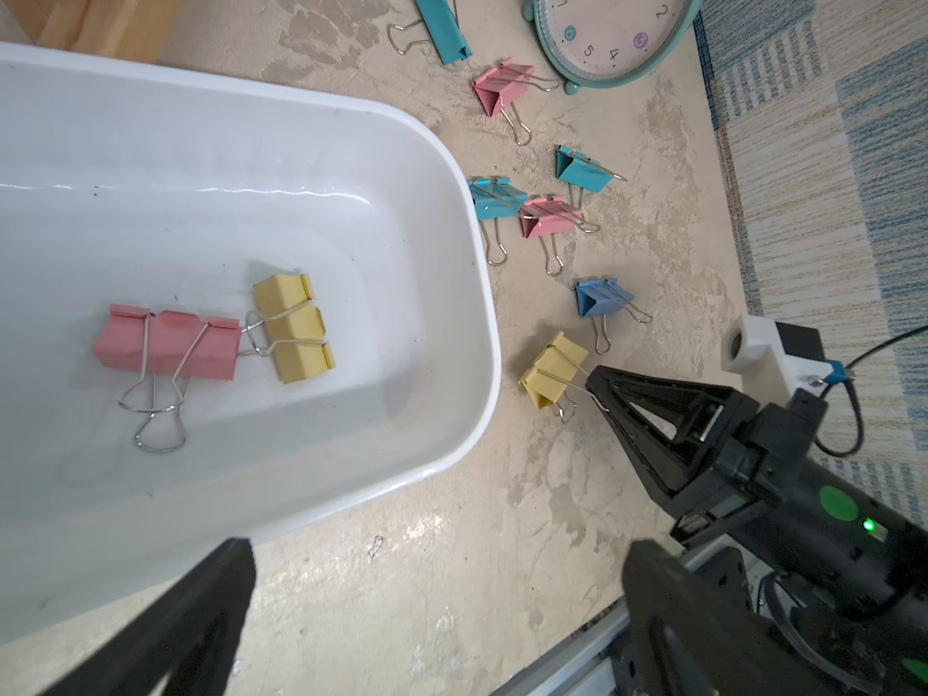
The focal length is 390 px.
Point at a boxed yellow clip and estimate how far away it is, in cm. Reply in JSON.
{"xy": [292, 334], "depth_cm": 19.2}
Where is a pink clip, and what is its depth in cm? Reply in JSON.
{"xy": [170, 351], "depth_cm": 17.1}
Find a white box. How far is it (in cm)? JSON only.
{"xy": [144, 177], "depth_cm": 17.9}
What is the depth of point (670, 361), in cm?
38.9
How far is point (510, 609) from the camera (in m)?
0.263
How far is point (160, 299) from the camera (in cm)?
17.9
